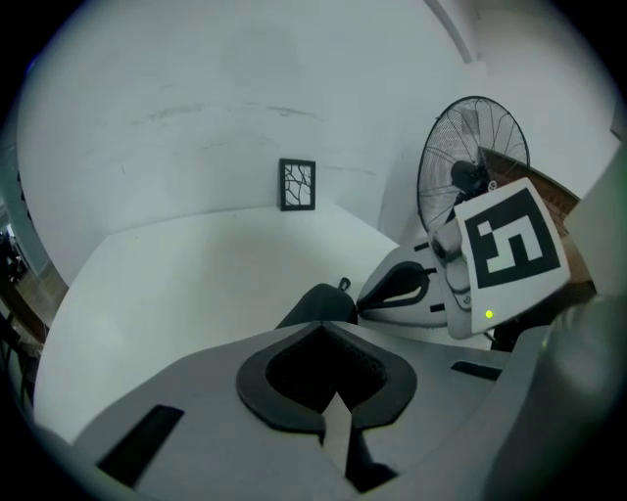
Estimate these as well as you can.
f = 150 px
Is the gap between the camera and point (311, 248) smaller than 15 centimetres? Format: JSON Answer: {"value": false}
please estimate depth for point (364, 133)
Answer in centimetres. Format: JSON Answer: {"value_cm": 45}
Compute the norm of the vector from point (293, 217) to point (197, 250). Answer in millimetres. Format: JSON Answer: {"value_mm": 252}
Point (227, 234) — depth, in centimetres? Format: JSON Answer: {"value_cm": 30}
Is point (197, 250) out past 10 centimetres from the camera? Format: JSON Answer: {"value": true}
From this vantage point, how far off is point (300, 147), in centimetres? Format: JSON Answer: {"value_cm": 39}
